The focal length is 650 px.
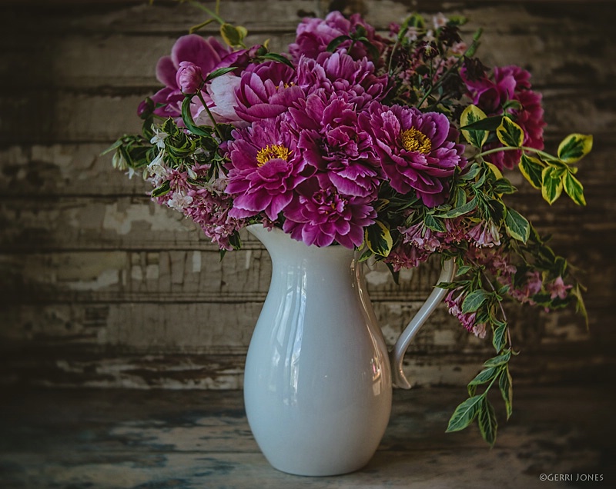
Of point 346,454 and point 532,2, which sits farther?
point 532,2

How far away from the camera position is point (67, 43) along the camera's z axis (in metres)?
1.18

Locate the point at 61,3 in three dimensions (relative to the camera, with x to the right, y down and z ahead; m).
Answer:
(-0.45, -0.44, 1.17)

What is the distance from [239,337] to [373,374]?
1.49 ft

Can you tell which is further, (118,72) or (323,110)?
(118,72)

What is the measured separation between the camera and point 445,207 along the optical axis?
70 cm

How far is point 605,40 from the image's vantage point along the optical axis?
120 centimetres

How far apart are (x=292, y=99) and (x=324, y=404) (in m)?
0.36

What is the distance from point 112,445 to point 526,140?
28.4 inches

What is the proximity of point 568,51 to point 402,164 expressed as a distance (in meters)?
0.70

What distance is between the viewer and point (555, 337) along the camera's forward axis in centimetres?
122

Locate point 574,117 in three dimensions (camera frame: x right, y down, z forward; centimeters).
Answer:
(49, -24, 119)

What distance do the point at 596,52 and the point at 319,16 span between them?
517mm

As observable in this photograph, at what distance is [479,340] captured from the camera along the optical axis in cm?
120

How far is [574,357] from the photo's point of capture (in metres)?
1.23

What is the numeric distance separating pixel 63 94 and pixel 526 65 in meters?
0.85

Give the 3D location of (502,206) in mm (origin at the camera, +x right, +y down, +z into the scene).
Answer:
(212, -41, 703)

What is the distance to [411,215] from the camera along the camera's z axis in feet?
2.40

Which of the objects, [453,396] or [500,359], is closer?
[500,359]

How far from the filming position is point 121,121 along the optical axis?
117cm

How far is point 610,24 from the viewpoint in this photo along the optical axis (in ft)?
3.92
